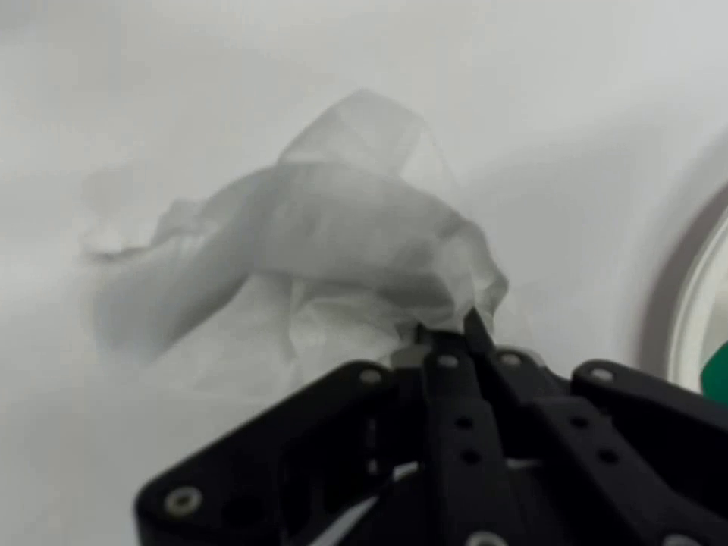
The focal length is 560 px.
Between pixel x=629, y=340 and pixel x=183, y=189, the more distant from the lens is pixel x=629, y=340.
Seen from the camera, pixel x=468, y=506 lies at a depth of 76mm.
The estimated depth of pixel x=284, y=107 from the camera is 158mm.
Comparing pixel x=197, y=381 and pixel x=422, y=370, the more distant object is pixel x=197, y=381.
From the lens, pixel x=323, y=249 is about 159mm away.
